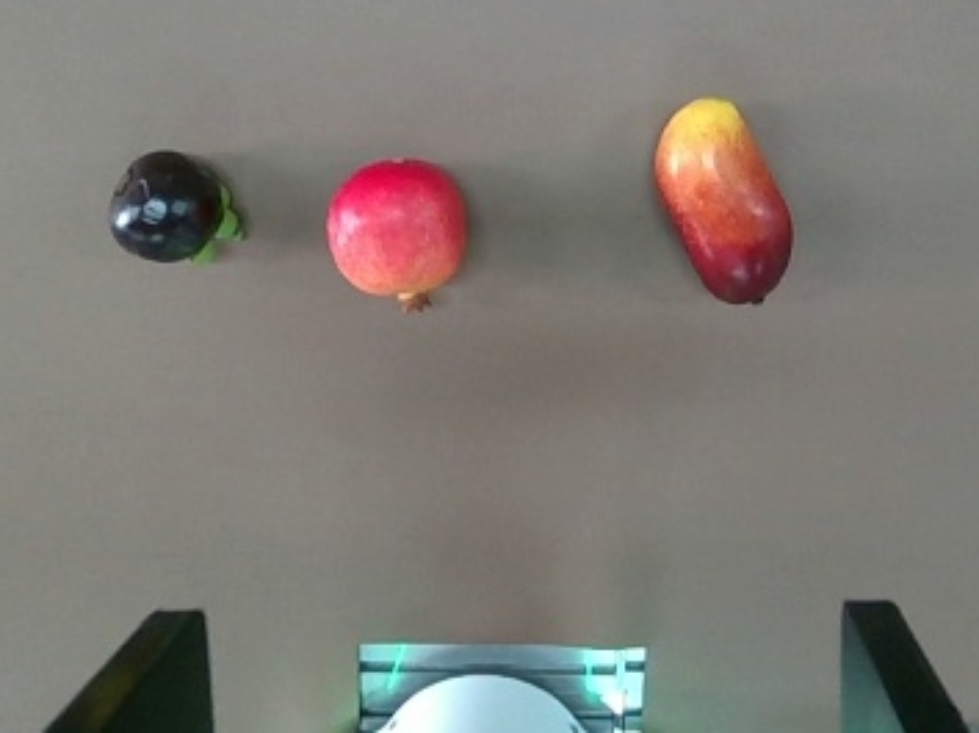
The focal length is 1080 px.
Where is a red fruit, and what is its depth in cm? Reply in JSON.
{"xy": [399, 219], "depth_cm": 57.9}
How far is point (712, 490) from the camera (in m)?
0.700
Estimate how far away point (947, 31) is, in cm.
61.7
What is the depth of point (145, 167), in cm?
59.3
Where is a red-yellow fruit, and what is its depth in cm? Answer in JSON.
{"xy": [712, 172], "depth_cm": 58.4}
